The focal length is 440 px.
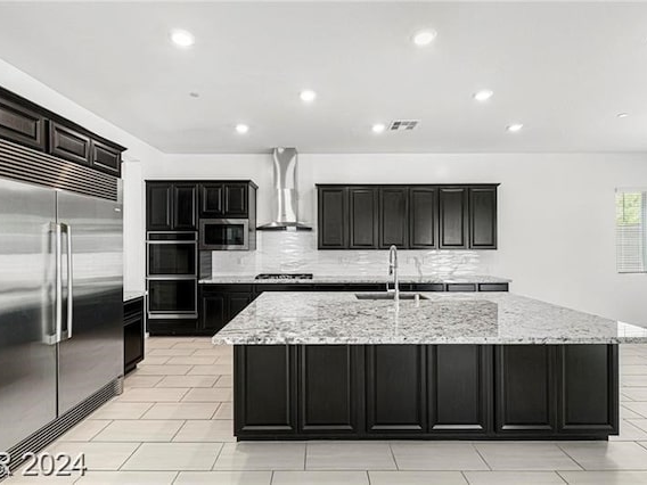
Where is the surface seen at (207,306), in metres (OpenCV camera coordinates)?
(-1.60, 0.89, 6.01)

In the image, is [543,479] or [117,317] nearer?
[543,479]

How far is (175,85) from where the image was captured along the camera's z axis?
12.5ft

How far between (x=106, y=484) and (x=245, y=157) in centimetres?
508

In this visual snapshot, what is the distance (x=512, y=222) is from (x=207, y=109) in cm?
476

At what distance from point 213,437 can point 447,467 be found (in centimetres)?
154

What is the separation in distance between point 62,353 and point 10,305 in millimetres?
625

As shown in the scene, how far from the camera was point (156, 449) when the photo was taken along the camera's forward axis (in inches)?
111

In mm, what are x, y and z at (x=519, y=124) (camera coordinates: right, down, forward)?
(2303, -1383, 5182)

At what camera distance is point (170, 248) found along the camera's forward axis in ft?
19.8

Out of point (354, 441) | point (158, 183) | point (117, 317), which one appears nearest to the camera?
point (354, 441)

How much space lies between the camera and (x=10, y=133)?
8.18 feet

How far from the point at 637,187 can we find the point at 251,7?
677 centimetres

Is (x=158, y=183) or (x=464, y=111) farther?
(x=158, y=183)

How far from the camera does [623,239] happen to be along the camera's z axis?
22.5 ft

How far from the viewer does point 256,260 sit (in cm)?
670

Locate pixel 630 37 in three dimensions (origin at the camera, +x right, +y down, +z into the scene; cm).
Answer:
(207, -138, 299)

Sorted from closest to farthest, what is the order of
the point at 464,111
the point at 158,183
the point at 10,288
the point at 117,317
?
the point at 10,288
the point at 117,317
the point at 464,111
the point at 158,183

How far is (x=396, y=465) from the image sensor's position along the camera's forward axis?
2630mm

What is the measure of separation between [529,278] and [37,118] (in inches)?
256

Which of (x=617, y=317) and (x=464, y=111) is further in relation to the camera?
(x=617, y=317)

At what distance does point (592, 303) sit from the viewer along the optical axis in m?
6.78

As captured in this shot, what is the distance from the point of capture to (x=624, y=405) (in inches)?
143
